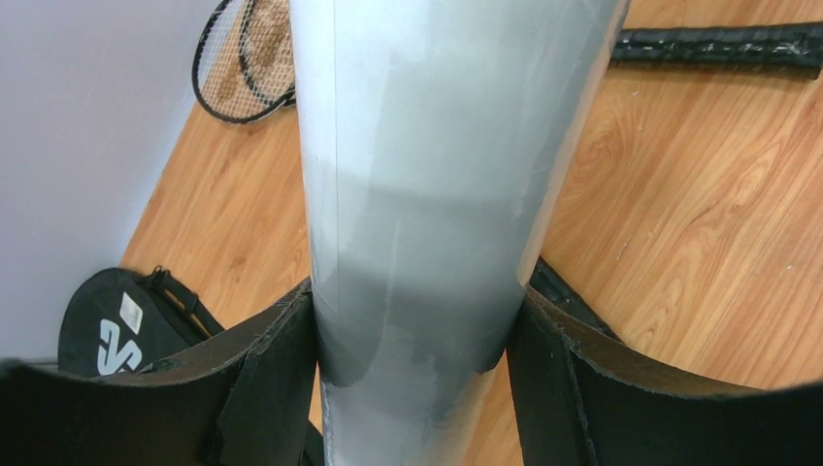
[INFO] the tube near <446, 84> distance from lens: 6.3 centimeters
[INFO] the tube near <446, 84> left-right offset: right 0.6 centimeters
